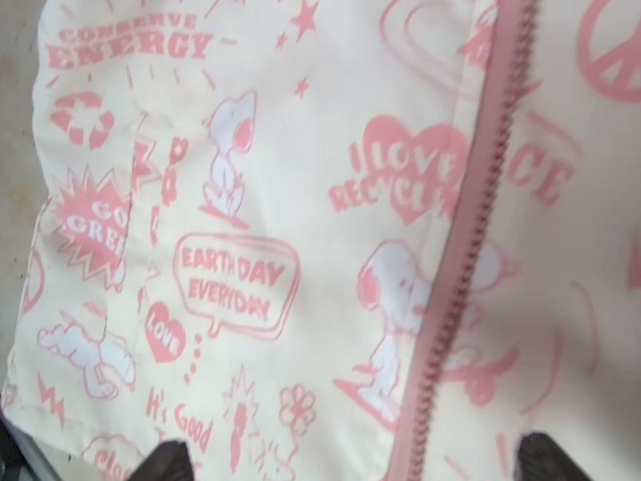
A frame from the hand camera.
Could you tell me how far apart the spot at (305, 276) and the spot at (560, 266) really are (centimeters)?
Roughly 8.3 centimeters.
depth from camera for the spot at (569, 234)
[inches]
Somewhere near 4.7 inches.
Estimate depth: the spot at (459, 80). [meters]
I'd estimate 0.131 meters.
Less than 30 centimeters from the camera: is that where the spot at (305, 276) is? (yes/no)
Yes
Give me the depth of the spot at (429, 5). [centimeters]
Its depth is about 13.4 centimeters.
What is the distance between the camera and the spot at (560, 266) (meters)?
About 0.122 meters.
